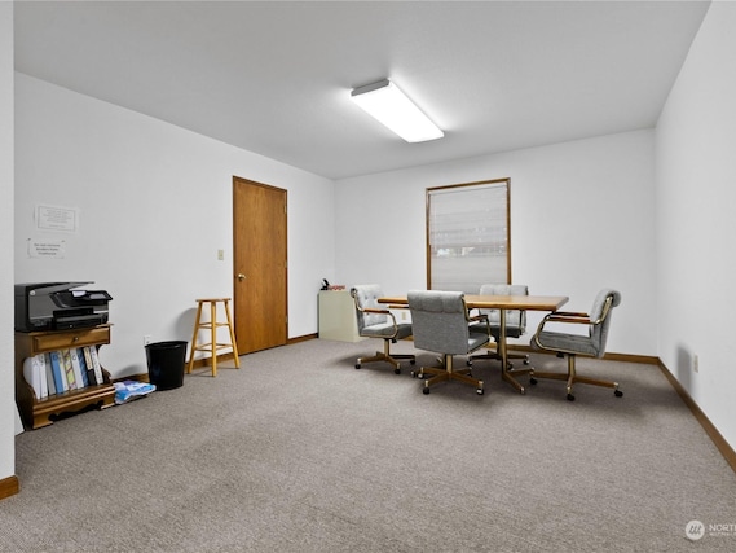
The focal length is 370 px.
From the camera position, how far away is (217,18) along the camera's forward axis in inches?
91.0

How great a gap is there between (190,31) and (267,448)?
2.73 metres

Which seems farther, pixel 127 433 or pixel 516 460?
pixel 127 433

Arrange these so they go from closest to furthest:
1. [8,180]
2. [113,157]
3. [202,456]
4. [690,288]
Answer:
[8,180], [202,456], [690,288], [113,157]

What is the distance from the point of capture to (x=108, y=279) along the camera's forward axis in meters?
3.41

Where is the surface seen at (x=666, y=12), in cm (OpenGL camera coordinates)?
(184, 162, -226)

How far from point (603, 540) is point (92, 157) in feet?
14.5

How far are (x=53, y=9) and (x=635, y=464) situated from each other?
4270 millimetres

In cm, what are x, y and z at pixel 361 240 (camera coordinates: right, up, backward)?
(-11, 61, -623)

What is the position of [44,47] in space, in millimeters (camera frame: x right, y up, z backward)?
(-2270, 1606, -2571)

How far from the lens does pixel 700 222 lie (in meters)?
2.49

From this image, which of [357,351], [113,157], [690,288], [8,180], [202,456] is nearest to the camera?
[8,180]

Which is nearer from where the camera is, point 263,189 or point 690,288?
point 690,288

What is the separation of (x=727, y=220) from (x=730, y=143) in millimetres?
410

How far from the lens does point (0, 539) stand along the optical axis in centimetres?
146

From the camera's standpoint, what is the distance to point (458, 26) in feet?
7.87

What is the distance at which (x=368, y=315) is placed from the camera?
446 cm

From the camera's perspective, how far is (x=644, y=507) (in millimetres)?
1638

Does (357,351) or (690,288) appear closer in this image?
(690,288)

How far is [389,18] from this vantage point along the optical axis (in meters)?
2.32

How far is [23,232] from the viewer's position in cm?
291

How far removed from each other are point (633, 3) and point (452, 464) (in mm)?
2884

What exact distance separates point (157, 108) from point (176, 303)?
198 centimetres
